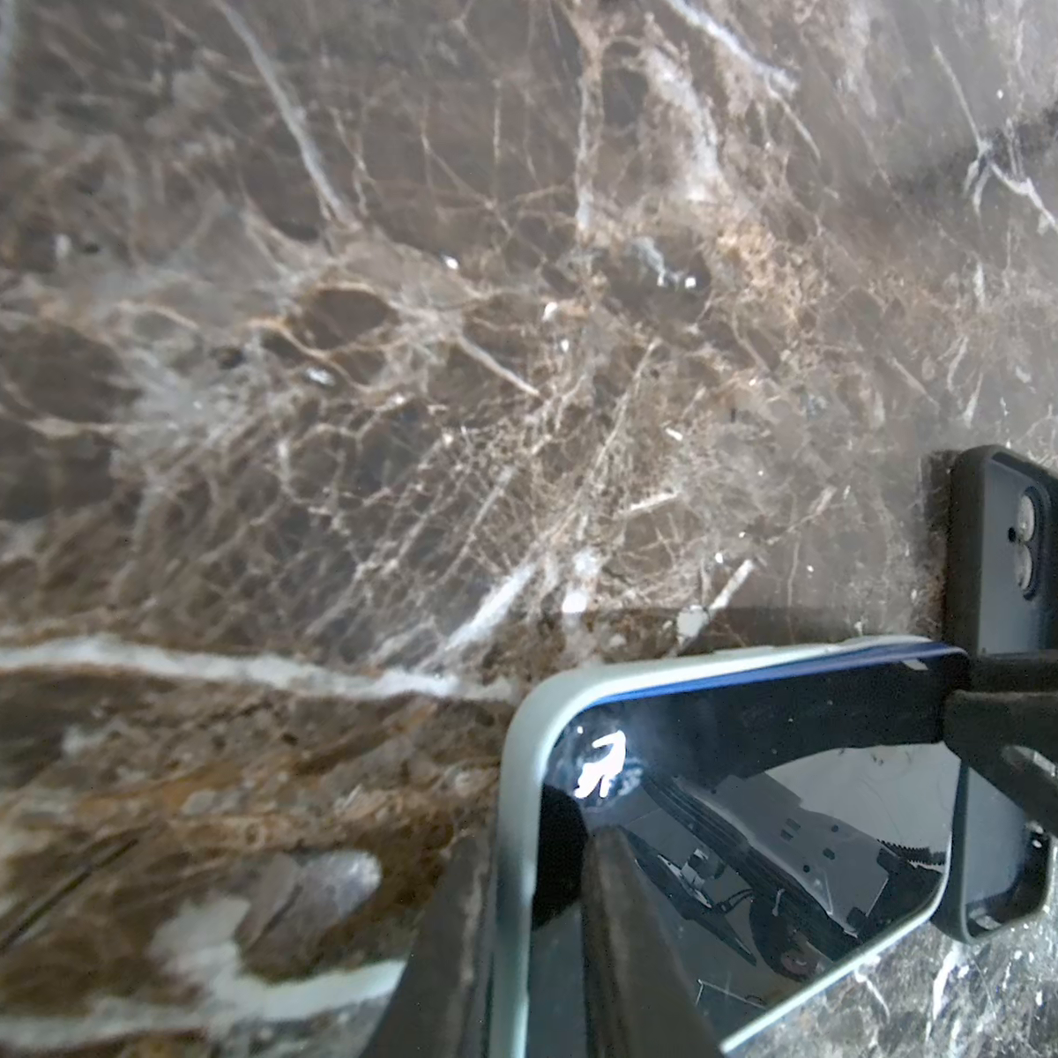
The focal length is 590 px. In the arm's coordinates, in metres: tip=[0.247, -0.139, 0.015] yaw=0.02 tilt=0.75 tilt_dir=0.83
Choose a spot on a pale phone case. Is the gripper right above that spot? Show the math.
Pale phone case: at (513, 825)
Where the gripper would land: (533, 870)
Gap right in the picture ≈ -0.005 m
Gap up in the picture ≈ 0.008 m
Picture right, in the arm's axes = (cos(yaw), sin(yaw)) = (cos(0.02), sin(0.02)) = (1.000, 0.020)
Picture up, in the arm's axes = (-sin(yaw), cos(yaw)) = (-0.020, 1.000)
Move = gap right · picture right + gap up · picture up = -0.005 · (1.000, 0.020) + 0.008 · (-0.020, 1.000) = (-0.005, 0.008) m
Target = tip + move = (0.247, -0.139) + (-0.005, 0.008) = (0.242, -0.131) m
Distance to move = √((-0.005)² + 0.008²) = 0.009 m
Lined up (within 0.02 m)? 0.009 < 0.02, so yes
